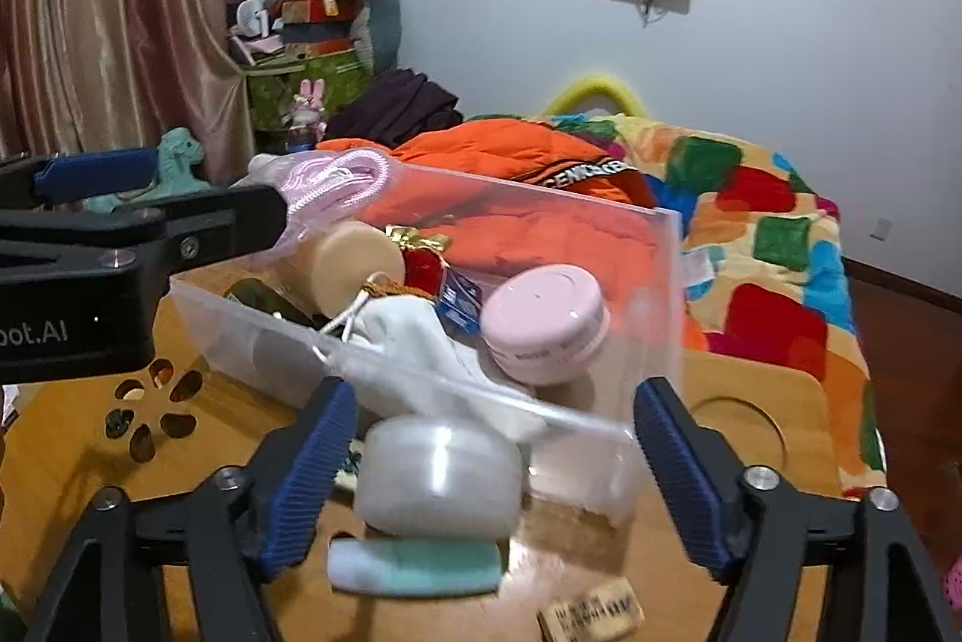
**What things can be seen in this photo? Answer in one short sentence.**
There is a clear bin of small items on a wooden table, with black and blue gripper parts, an orange jacket, a colorful bedspread and a curtain.

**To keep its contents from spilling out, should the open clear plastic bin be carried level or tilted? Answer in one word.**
Level

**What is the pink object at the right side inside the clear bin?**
A round pink jar

**is the pink round jar @ 548,326 thinner than 4.6 cm across**
no

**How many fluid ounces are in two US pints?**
Two US pints contain 32 US fluid ounces.

